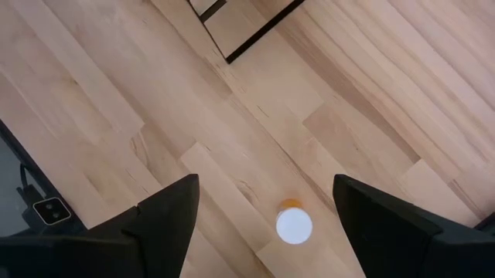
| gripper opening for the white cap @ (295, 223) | 0.044 meters |
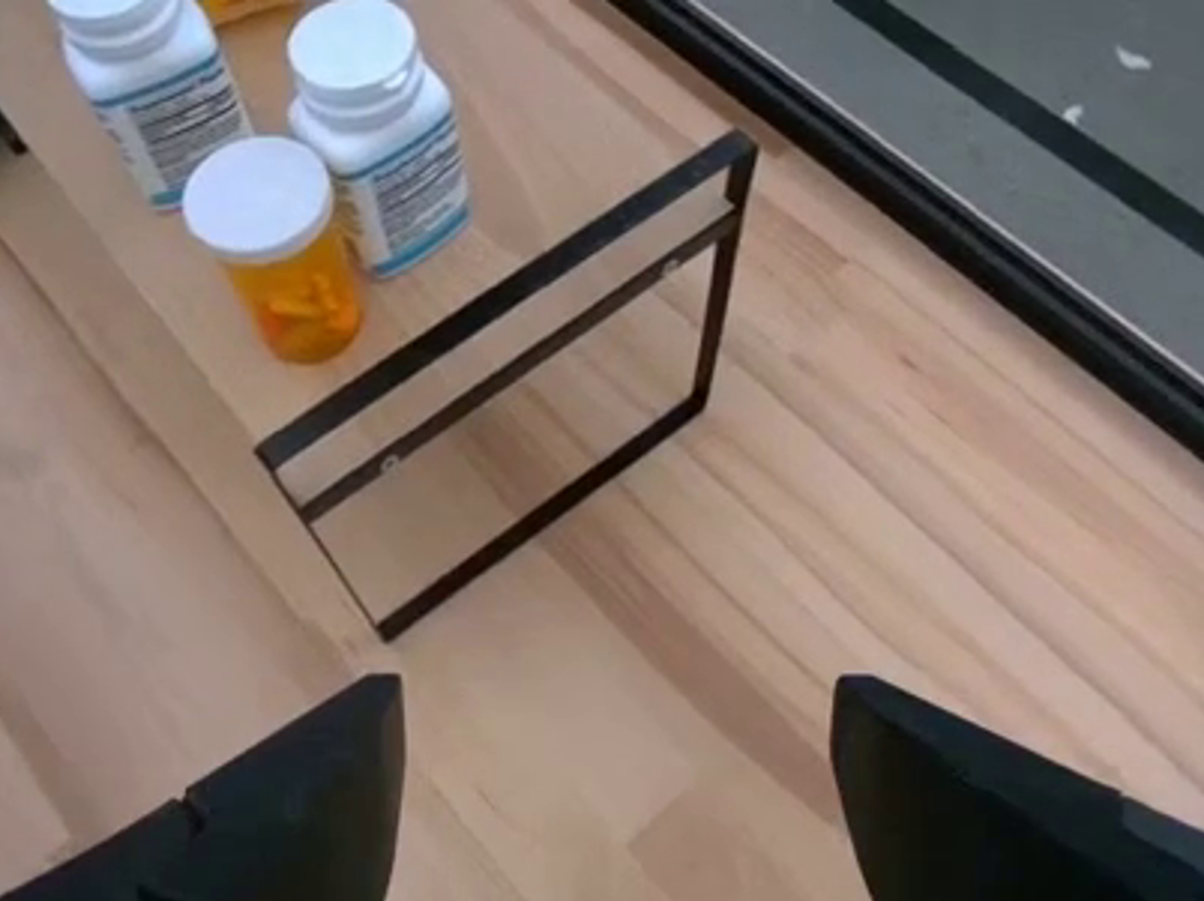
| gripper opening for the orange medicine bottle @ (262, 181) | 0.039 meters |
